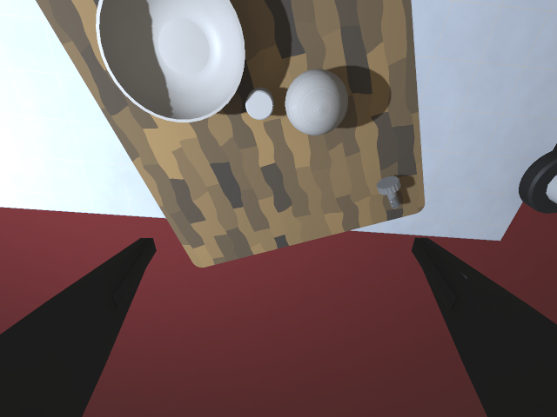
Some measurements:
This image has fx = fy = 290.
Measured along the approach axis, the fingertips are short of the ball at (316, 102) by 20.8 centimeters.
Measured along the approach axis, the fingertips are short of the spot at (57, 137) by 26.8 centimeters.
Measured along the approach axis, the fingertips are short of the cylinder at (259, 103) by 24.7 centimeters.
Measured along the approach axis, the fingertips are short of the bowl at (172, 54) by 26.7 centimeters.
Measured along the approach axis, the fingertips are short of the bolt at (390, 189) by 24.9 centimeters.
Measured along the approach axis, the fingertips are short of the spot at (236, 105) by 27.3 centimeters.
